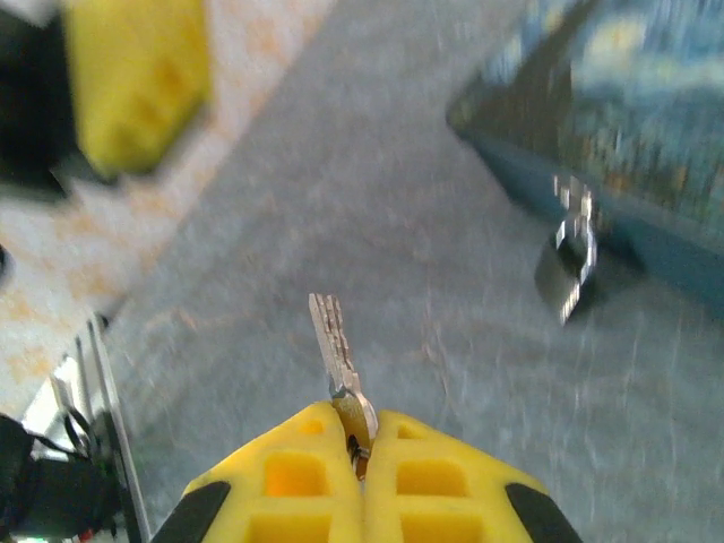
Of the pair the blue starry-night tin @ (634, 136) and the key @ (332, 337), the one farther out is the blue starry-night tin.
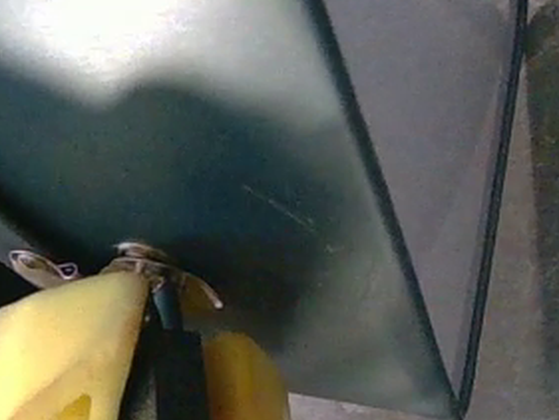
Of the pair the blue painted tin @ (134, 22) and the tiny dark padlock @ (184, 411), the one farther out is the tiny dark padlock.
